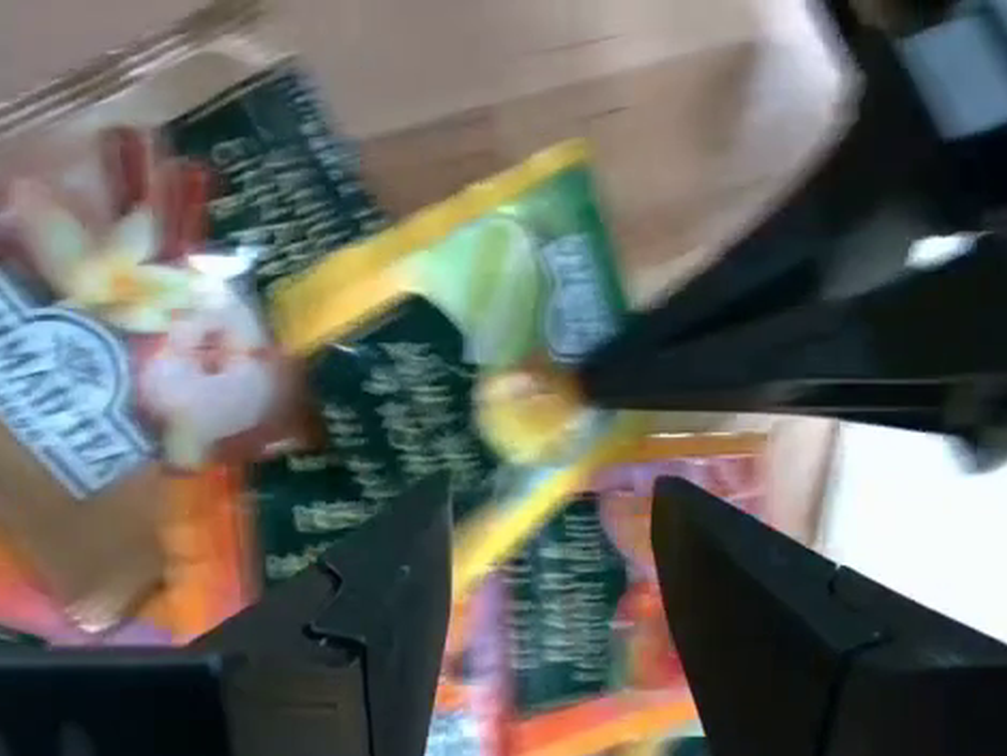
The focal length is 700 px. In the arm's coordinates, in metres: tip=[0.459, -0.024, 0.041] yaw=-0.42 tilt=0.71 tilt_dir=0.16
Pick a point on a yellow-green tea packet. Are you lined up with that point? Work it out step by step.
Yellow-green tea packet: pixel (446, 313)
Where the gripper would land, going straight down: (476, 495)
Gap right in the image ≈ -0.005 m
Gap up in the image ≈ 0.034 m
Image right, in the arm's axes = (cos(yaw), sin(yaw)) = (cos(-0.42), sin(-0.42)) = (0.913, -0.408)
Image up, in the arm's axes = (-sin(yaw), cos(yaw)) = (0.408, 0.913)
Move = gap right · image right + gap up · image up = -0.005 · (0.913, -0.408) + 0.034 · (0.408, 0.913) = (0.009, 0.033) m
New position = tip + move = (0.459, -0.024) + (0.009, 0.033) = (0.468, 0.009) m
Distance to move = √(0.009² + 0.033²) = 0.034 m
Lined up (within 0.02 m)? 0.034 ≥ 0.02, so no
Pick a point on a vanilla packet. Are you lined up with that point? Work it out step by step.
Vanilla packet: pixel (52, 253)
Where the gripper would land, going straight down: (476, 495)
Gap right in the image ≈ -0.066 m
Gap up in the image ≈ 0.038 m
Image right, in the arm's axes = (cos(yaw), sin(yaw)) = (cos(-0.42), sin(-0.42)) = (0.913, -0.408)
Image up, in the arm's axes = (-sin(yaw), cos(yaw)) = (0.408, 0.913)
Move = gap right · image right + gap up · image up = -0.066 · (0.913, -0.408) + 0.038 · (0.408, 0.913) = (-0.045, 0.062) m
New position = tip + move = (0.459, -0.024) + (-0.045, 0.062) = (0.414, 0.038) m
Distance to move = √((-0.045)² + 0.062²) = 0.077 m
Lined up (within 0.02 m)? 0.077 ≥ 0.02, so no
